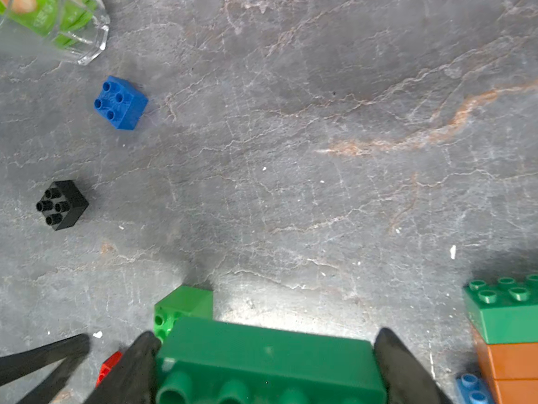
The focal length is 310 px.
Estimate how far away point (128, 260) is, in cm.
29.3
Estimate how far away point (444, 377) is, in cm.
21.8
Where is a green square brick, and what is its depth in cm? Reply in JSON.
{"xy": [535, 310], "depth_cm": 17.4}
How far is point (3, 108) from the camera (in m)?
0.33
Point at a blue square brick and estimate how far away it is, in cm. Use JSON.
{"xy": [121, 103], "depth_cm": 26.2}
